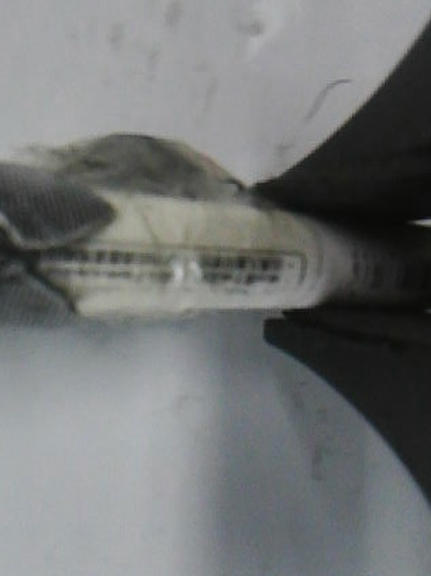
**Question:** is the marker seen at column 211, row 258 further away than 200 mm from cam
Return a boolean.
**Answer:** False

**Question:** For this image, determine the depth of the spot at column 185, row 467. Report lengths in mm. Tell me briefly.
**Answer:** Depth: 126 mm.

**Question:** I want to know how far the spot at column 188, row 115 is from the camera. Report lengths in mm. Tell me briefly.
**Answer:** Roughly 116 mm from the viewpoint.

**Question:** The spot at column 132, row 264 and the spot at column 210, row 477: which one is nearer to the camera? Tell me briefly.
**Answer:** The spot at column 132, row 264, I think.

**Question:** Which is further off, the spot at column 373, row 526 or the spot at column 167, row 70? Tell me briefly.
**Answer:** My answer is the spot at column 373, row 526.

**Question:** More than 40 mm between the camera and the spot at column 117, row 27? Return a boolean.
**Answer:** True

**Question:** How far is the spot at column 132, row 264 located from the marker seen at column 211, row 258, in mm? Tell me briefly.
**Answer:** The distance is about 12 mm.

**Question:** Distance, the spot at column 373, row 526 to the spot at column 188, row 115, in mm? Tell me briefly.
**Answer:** That's roughly 99 mm.

